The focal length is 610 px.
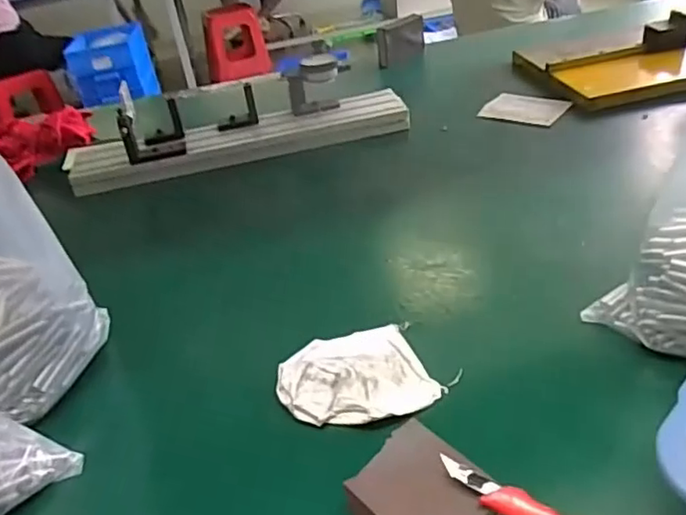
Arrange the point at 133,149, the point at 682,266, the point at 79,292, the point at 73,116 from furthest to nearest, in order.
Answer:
1. the point at 73,116
2. the point at 133,149
3. the point at 79,292
4. the point at 682,266

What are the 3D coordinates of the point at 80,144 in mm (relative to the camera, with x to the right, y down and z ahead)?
(-440, -190, 1019)

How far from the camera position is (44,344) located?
0.48 metres

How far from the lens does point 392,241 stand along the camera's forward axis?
104.9 cm

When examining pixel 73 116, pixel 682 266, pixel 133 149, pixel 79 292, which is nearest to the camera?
pixel 682 266

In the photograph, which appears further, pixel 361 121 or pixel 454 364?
pixel 454 364

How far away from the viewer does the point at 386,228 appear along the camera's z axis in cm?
104.3

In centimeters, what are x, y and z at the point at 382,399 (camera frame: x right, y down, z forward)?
(2.9, 10.7, 46.3)

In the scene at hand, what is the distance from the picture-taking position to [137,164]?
2.867 ft

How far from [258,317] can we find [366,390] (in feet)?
1.80

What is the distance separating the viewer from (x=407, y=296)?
1062mm

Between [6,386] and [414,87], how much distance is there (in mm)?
939

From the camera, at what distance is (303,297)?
1.02 metres

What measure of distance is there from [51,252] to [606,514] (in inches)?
18.00

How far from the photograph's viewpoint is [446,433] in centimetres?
44.0

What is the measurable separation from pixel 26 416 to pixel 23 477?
76 mm

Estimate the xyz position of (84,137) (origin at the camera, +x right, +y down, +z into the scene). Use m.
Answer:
(-0.438, -0.203, 1.025)

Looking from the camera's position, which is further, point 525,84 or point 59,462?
point 525,84

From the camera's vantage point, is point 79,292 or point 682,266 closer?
point 682,266

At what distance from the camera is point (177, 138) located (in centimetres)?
91.0

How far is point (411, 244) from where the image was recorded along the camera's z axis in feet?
3.45

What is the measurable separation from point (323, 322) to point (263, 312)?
106mm

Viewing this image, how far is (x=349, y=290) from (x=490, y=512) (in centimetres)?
69.4
